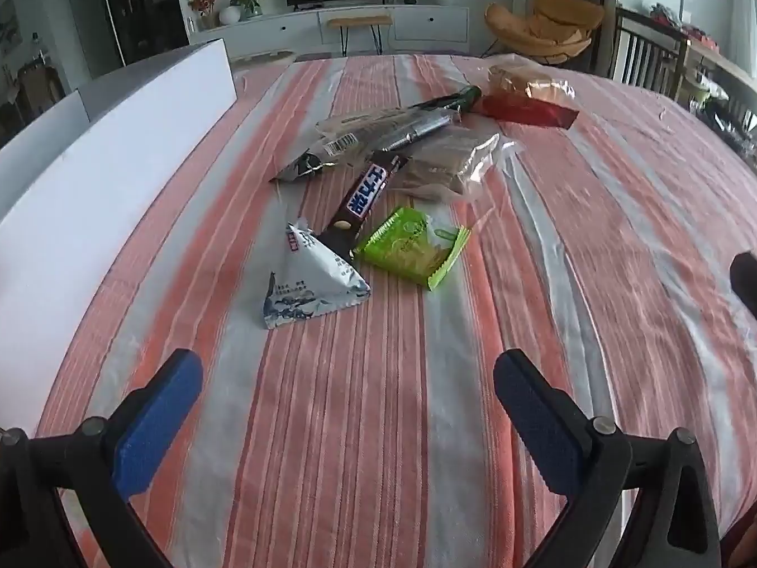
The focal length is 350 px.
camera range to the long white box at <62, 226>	18.1 centimetres.
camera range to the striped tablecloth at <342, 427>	14.5 centimetres.
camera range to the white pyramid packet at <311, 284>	18.1 centimetres.
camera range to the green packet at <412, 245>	20.8 centimetres.
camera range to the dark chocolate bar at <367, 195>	22.1 centimetres.
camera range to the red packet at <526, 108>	29.9 centimetres.
